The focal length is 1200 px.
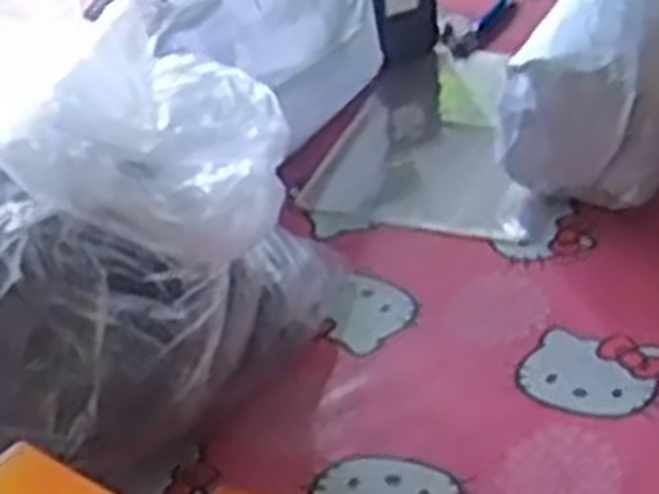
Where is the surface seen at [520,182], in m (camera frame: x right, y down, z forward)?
(0.133, -0.045, 0.835)

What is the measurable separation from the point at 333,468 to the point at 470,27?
20.66 inches

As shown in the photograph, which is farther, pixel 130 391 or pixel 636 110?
pixel 636 110

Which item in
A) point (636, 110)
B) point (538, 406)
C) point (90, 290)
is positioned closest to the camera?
point (90, 290)

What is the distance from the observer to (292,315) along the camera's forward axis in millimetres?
714

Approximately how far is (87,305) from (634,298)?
33.8cm

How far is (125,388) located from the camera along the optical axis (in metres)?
0.594

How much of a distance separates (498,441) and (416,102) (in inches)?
17.38

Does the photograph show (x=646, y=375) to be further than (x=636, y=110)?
No

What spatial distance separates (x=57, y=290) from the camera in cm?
58.6

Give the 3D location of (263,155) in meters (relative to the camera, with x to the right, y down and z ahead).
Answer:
(-0.035, -0.048, 0.647)

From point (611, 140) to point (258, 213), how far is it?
26.3 centimetres

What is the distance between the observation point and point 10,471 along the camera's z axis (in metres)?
0.509

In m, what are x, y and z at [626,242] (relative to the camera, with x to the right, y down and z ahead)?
(0.196, -0.003, 0.782)

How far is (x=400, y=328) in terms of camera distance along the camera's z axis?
74.6 centimetres

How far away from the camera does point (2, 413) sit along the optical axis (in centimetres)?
57.6

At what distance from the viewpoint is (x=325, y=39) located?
0.905 metres

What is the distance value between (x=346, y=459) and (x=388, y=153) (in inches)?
15.49

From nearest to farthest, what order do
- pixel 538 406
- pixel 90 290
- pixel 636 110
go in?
pixel 90 290 → pixel 538 406 → pixel 636 110

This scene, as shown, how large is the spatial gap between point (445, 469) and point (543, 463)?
5.3 centimetres

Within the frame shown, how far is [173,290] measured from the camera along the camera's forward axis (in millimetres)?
620

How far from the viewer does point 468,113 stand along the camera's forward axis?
1.043 m
